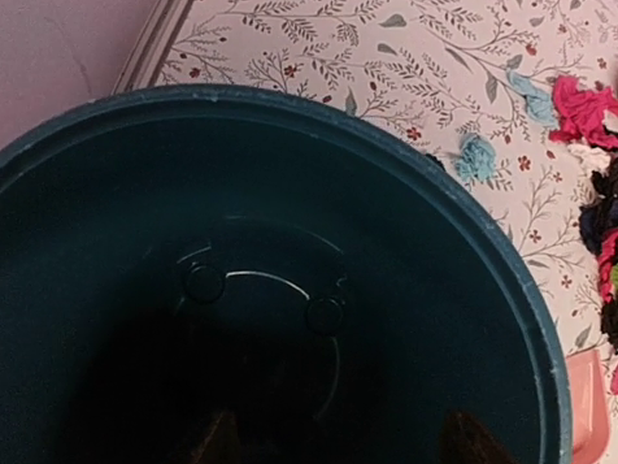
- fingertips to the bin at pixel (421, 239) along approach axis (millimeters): 86
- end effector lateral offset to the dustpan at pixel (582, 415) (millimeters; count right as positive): +265
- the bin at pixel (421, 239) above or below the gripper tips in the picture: above
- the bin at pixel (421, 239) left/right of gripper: right
